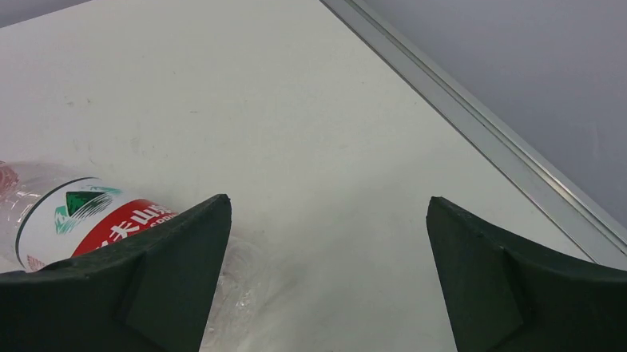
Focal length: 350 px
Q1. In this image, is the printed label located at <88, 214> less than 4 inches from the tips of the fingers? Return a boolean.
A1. false

